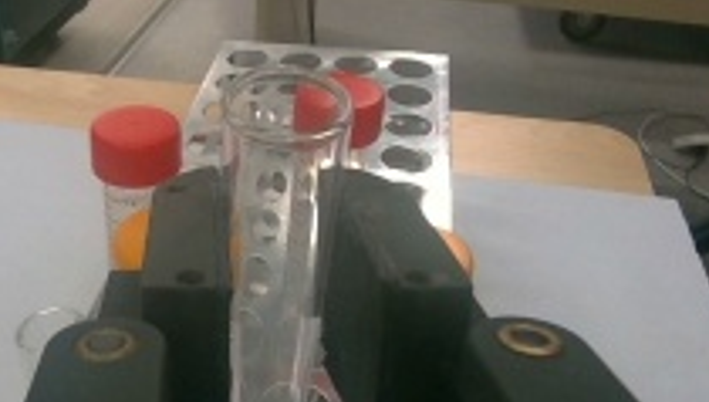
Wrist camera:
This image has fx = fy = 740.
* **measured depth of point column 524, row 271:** 34.5 centimetres
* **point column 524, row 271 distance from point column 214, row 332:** 28.3 centimetres
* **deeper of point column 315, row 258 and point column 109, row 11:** point column 109, row 11
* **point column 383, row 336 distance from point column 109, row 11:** 228.8 centimetres
